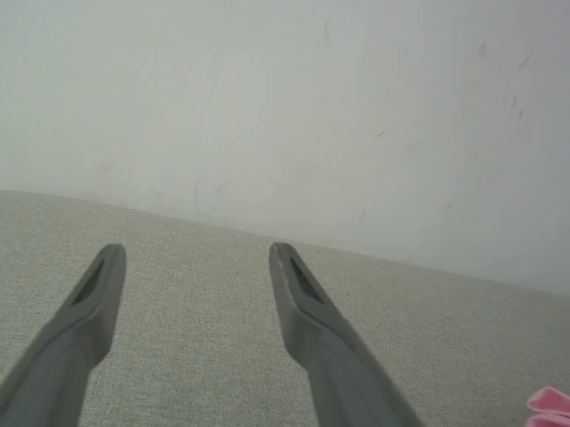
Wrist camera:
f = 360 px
<question>ok so the point at (427, 352) and the point at (558, 35), which one is further away from the camera in this shot
1. the point at (558, 35) 2. the point at (427, 352)</question>
<answer>1.</answer>
<question>Which is at a greater distance from the camera, the point at (130, 152) or the point at (199, 15)?
1. the point at (130, 152) 2. the point at (199, 15)</question>
<answer>1.</answer>
<question>What's the straight distance from the point at (427, 352) over to the point at (237, 213)?
1. 63.4 cm 2. 18.1 cm 3. 33.9 cm 4. 9.7 cm</question>
<answer>3.</answer>
<question>closer one? the point at (398, 307) / the point at (237, 213)
1. the point at (398, 307) 2. the point at (237, 213)</question>
<answer>1.</answer>
<question>Depth estimate for the point at (437, 0), please.
1. 15.2 cm 2. 80.9 cm 3. 46.4 cm 4. 26.6 cm</question>
<answer>3.</answer>
<question>Distance between the point at (437, 0) and the point at (558, 35) please
1. 11.2 cm 2. 16.9 cm</question>
<answer>2.</answer>
